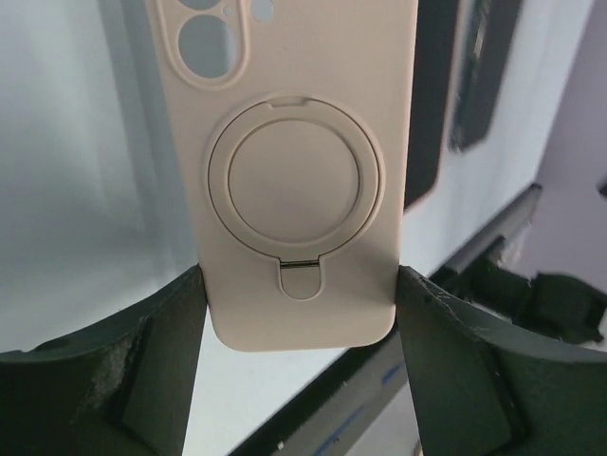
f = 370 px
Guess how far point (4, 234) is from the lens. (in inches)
Point (4, 234) sits about 4.3 in away.
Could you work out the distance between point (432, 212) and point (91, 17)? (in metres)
Roughly 0.308 m in a straight line.
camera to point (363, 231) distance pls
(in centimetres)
Close to 13.3 cm.
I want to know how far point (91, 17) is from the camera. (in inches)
Maybe 4.2 in.
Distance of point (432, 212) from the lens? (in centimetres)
That's 35.0 cm.
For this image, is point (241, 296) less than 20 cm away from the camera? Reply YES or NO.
YES
